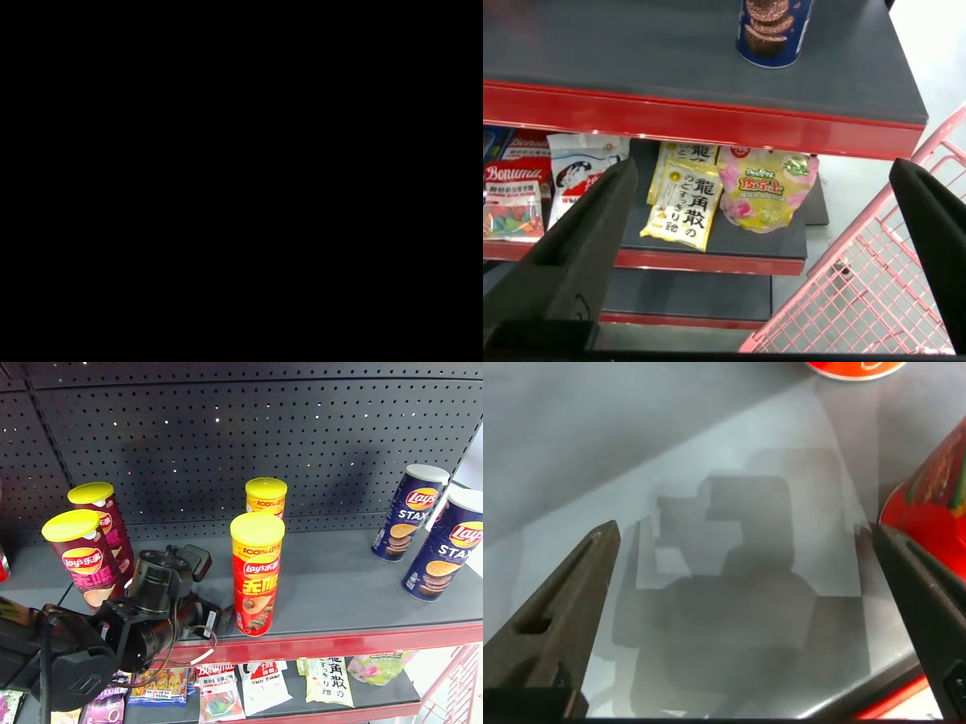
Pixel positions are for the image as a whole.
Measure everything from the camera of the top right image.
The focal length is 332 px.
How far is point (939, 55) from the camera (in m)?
2.086
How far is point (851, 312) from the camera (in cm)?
111.0
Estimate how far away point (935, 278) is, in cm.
9.7
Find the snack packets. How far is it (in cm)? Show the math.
Position in the image: (684, 196)
Endpoints: (659, 195), (713, 210)
Apparent size = √((713 − 659)² + (210 − 195)²) = 56 px
Physical size ≈ 11.4 cm
Distance = focal length × physical size / apparent size = 332 × 11.4 / 56 = 67.6 cm
